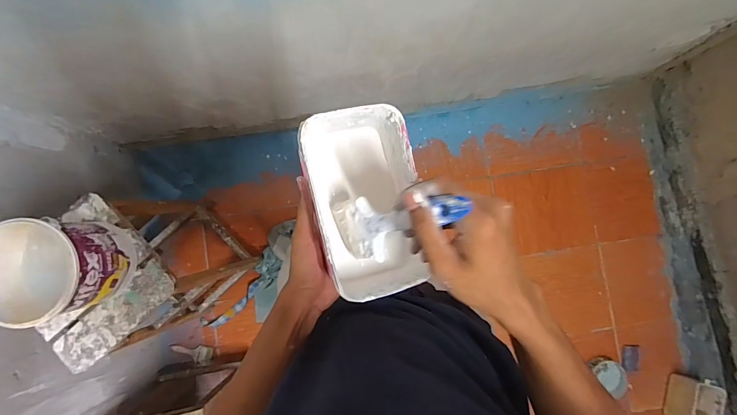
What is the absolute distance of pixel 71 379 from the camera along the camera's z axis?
1.031 metres

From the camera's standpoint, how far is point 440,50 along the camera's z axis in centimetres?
101.3

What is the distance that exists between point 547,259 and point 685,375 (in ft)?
2.305

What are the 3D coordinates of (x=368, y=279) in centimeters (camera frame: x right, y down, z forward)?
(0.0, 8.4, 43.2)

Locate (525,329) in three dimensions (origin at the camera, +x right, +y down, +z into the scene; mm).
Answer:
(132, 103, 311)

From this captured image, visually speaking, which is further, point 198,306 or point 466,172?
point 466,172

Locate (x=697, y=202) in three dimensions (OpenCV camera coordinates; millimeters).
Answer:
(1299, -19, 1456)

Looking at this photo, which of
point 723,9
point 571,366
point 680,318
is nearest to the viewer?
point 571,366

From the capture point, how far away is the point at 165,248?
140.4 centimetres

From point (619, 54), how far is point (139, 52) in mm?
1445

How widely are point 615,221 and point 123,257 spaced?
171.9 cm

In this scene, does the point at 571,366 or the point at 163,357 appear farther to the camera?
the point at 163,357

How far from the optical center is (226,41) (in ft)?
2.593

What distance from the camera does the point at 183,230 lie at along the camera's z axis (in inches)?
56.42

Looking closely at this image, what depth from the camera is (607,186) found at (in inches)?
60.80

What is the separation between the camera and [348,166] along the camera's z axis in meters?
0.431

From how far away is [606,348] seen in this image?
4.902 ft

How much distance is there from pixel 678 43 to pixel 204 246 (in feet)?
6.088

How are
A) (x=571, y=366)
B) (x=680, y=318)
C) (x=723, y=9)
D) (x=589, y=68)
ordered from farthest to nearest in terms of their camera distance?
(x=680, y=318) > (x=589, y=68) > (x=723, y=9) > (x=571, y=366)

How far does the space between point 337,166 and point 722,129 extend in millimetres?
1596

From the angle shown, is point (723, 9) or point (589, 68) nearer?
point (723, 9)

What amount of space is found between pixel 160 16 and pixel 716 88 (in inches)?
68.79

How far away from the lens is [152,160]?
1433mm
